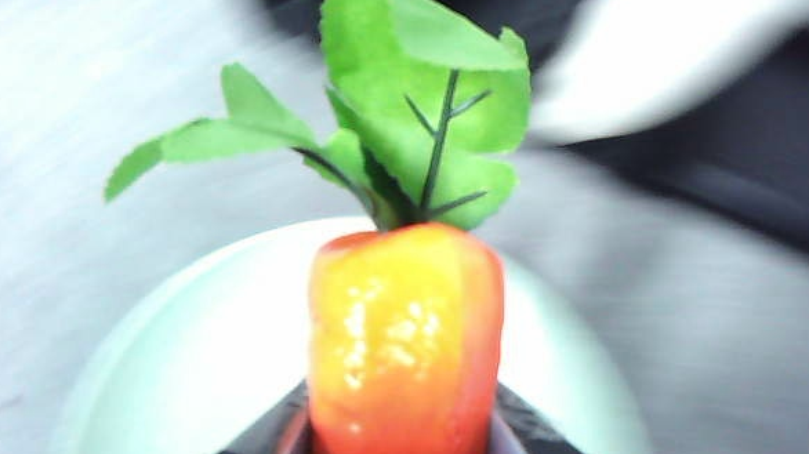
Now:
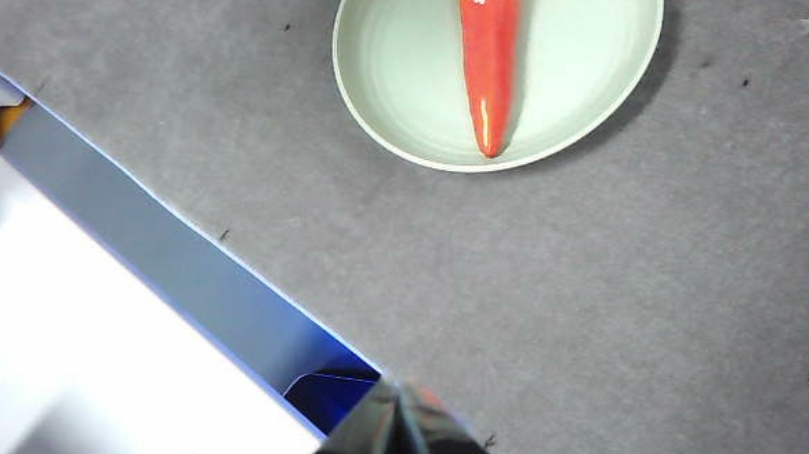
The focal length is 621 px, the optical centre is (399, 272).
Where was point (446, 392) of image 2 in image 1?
out of view
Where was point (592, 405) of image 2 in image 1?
out of view
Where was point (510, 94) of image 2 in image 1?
out of view
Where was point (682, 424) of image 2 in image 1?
out of view
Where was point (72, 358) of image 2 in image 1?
out of view
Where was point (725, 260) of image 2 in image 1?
out of view
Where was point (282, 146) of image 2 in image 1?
out of view
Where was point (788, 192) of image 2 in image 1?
out of view
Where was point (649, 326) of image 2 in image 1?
out of view
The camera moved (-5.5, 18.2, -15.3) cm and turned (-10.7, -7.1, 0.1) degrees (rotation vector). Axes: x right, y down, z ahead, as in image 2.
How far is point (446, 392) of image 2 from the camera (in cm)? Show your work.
Match in image 1: out of view, so can't triangulate
Depth: about 35.4 cm
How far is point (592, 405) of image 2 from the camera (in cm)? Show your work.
Match in image 1: out of view, so can't triangulate
Depth: about 33.1 cm
